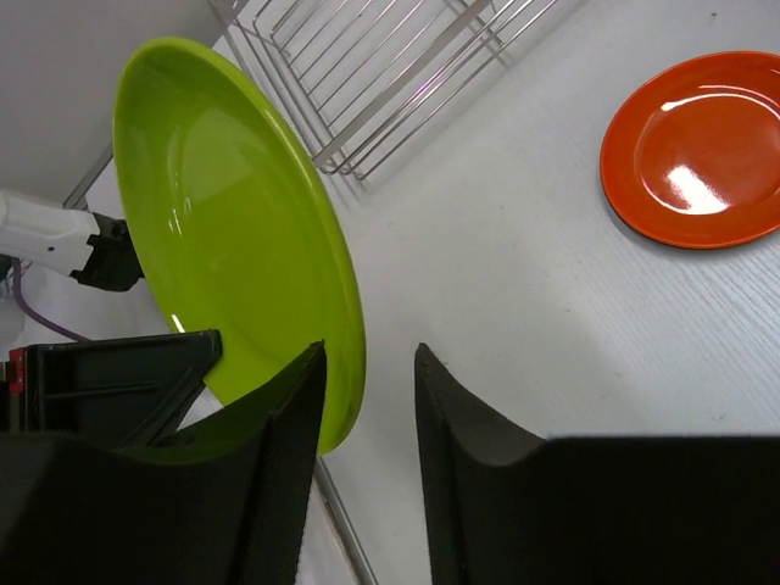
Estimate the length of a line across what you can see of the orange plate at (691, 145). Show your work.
Real size: about 14.9 cm
Opposite edges: (690, 61), (690, 248)
Size in pixels = 248 - 61 = 187 px
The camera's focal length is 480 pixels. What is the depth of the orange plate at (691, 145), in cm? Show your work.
Distance from the camera = focal length * real size / size in pixels = 480 * 14.9 / 187 = 38.2 cm
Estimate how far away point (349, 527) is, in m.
0.486
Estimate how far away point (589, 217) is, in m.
0.410
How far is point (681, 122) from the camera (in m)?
0.378
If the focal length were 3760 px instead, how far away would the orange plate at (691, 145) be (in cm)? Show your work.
Distance from the camera = focal length * real size / size in pixels = 3760 * 14.9 / 187 = 299.6 cm
